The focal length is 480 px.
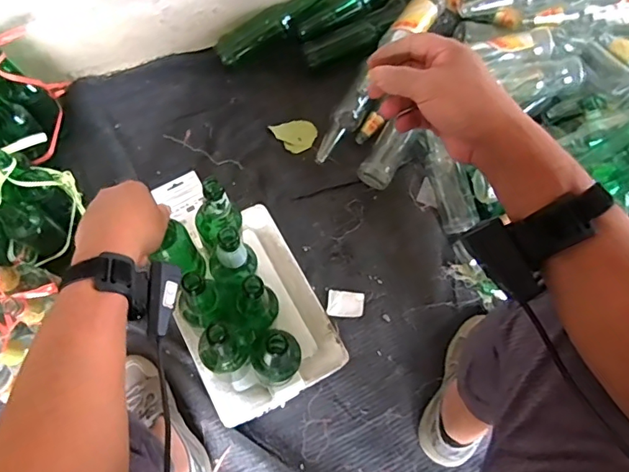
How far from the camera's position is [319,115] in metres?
1.08

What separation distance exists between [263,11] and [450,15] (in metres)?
0.42

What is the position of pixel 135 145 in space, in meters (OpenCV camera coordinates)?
(-0.392, -0.196, 1.008)

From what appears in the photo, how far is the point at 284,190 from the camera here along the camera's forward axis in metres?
1.03

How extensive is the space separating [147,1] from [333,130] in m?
0.46

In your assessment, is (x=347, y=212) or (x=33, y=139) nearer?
(x=33, y=139)

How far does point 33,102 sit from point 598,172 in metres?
1.07

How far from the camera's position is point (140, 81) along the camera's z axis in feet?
3.48

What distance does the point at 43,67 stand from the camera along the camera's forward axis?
0.98m

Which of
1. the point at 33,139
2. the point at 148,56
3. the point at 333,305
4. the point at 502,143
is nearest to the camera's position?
the point at 502,143

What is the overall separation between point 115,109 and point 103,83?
8.5cm

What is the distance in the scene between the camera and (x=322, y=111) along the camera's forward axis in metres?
1.07

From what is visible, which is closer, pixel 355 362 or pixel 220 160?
pixel 355 362

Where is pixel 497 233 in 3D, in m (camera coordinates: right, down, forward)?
(0.146, -0.002, 0.410)

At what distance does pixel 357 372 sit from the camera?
2.994ft

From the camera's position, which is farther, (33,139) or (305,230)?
(305,230)

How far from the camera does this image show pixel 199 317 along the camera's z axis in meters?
0.64

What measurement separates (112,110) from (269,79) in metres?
0.36

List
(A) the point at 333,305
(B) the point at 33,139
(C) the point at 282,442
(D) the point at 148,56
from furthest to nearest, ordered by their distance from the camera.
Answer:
(D) the point at 148,56 → (A) the point at 333,305 → (C) the point at 282,442 → (B) the point at 33,139

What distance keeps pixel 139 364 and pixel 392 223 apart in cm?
57.9

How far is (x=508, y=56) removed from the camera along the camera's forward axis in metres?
1.00

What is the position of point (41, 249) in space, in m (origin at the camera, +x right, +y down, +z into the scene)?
(-0.500, 0.026, 0.829)

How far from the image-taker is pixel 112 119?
1.01m
